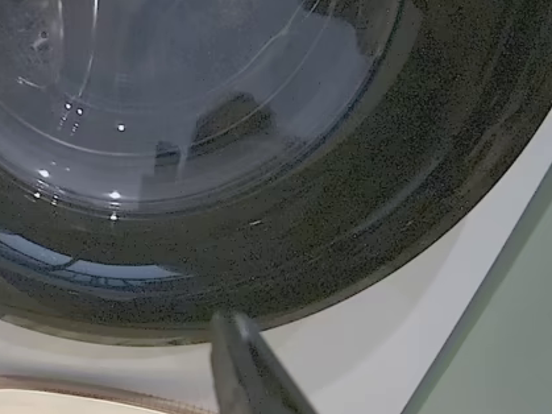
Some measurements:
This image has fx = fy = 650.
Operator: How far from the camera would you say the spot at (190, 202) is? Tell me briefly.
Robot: Its depth is about 48.8 cm.
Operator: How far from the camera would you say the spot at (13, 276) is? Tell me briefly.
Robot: Its depth is about 44.1 cm.
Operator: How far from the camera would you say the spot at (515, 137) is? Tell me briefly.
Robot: Its depth is about 43.7 cm.
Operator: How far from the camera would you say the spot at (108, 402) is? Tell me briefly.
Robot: Its depth is about 55.0 cm.
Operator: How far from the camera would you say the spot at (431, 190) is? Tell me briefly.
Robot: Its depth is about 45.7 cm.
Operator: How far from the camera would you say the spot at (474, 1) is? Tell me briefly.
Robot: Its depth is about 40.6 cm.
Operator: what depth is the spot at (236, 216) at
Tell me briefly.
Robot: It's about 47.1 cm away.
